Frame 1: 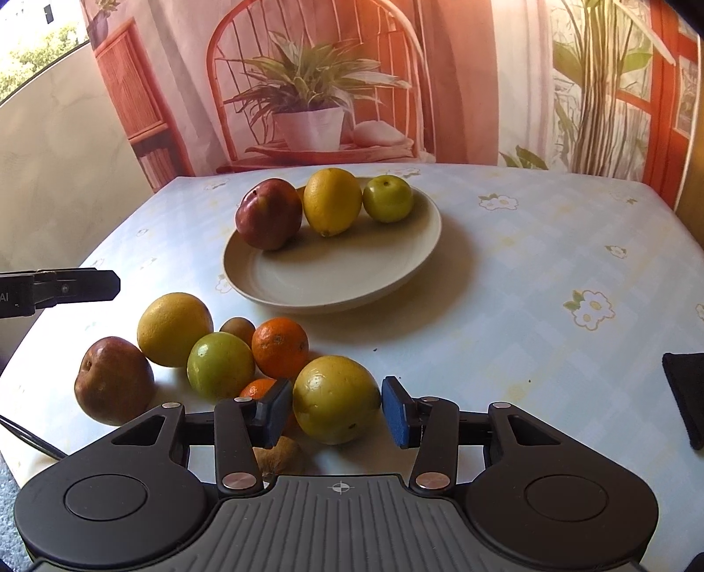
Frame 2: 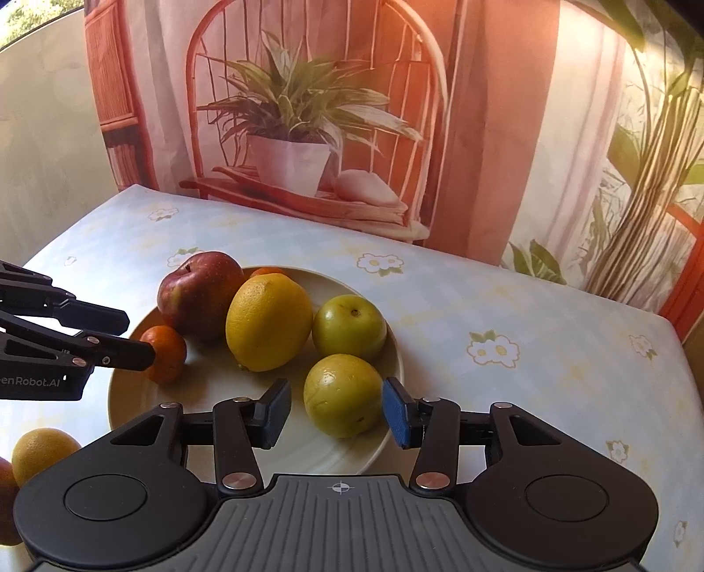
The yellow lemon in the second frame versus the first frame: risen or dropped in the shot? dropped
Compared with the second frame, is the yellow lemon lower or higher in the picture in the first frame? higher
